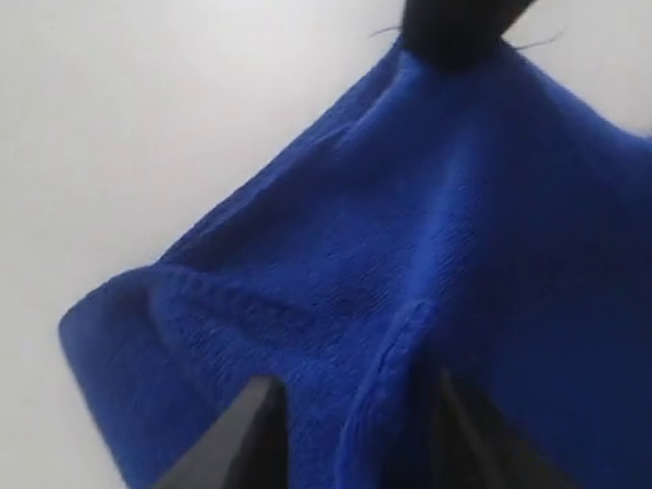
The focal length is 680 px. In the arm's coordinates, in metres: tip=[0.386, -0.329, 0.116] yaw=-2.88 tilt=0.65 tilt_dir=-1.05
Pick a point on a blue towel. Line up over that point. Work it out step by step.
Blue towel: pixel (592, 270)
Spot straight below the gripper: (416, 427)
Error right in the image ~ 0.054 m
Error up in the image ~ 0.044 m
Image right, in the arm's axes = (cos(yaw), sin(yaw)) = (cos(-2.88), sin(-2.88)) = (-0.966, -0.259)
Image up, in the arm's axes = (-sin(yaw), cos(yaw)) = (0.259, -0.966)
Move = error right * image right + error up * image up = 0.054 * (-0.966, -0.259) + 0.044 * (0.259, -0.966) = (-0.041, -0.056) m
Target = tip + move = (0.386, -0.329) + (-0.041, -0.056) = (0.345, -0.385) m
Length of the move = sqrt((-0.041)**2 + (-0.056)**2) = 0.069 m
Lined up already (within 0.02 m)? 0.069 >= 0.02, so no
